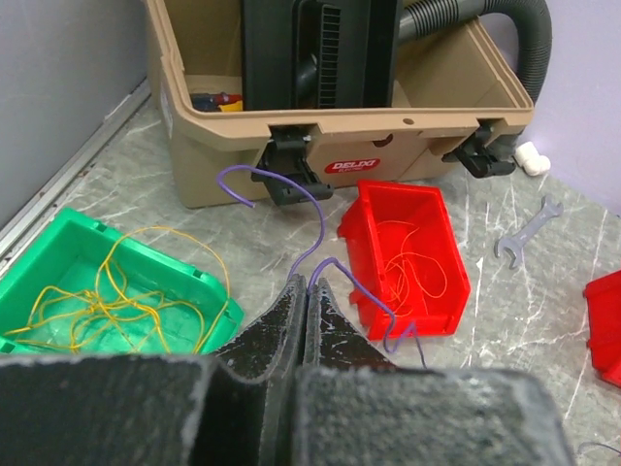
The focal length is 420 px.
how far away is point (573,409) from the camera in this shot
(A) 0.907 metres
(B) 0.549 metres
B

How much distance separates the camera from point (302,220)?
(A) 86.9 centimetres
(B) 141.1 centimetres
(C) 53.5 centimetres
C

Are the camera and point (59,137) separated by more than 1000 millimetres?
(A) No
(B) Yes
A

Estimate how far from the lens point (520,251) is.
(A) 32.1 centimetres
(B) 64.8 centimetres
B

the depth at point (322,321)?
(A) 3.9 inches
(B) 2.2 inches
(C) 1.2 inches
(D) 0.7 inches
A

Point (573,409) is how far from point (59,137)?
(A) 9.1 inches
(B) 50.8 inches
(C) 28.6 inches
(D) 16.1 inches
C

